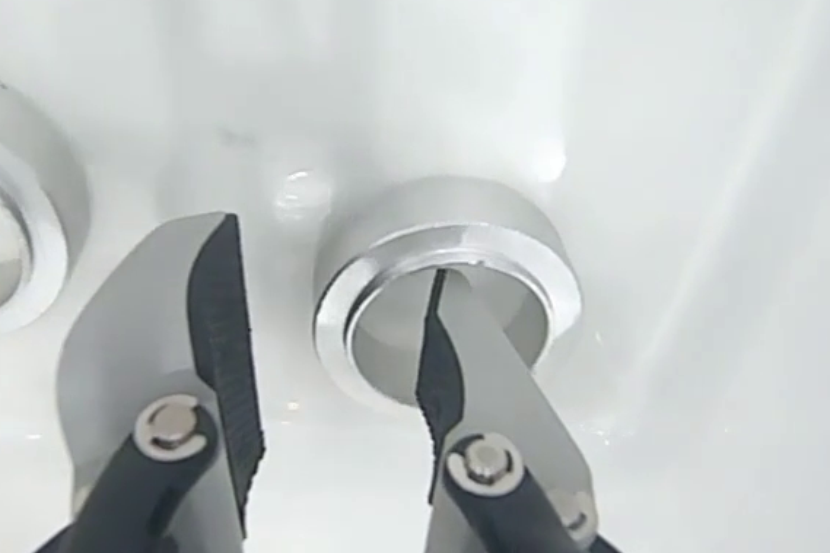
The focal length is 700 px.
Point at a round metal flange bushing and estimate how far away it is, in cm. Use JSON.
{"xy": [374, 273], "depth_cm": 12.1}
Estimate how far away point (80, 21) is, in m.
0.105
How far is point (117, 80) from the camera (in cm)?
11.2
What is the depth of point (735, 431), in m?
0.169
